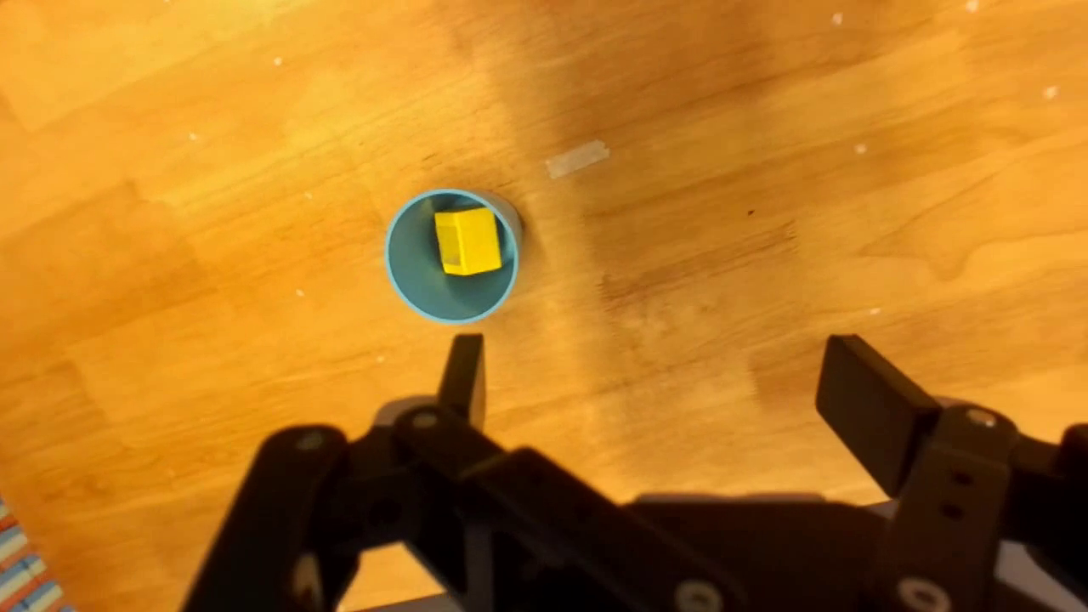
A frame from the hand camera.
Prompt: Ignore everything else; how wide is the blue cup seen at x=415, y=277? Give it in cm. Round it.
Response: Approximately 9 centimeters.

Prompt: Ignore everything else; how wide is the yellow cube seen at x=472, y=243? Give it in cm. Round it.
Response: Approximately 4 centimeters.

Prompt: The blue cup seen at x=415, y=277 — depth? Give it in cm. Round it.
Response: The depth is 41 centimeters.

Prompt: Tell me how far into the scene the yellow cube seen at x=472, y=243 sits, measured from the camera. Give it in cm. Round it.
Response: Approximately 42 centimeters.

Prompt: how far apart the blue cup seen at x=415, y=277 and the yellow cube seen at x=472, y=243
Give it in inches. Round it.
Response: About 2 inches.

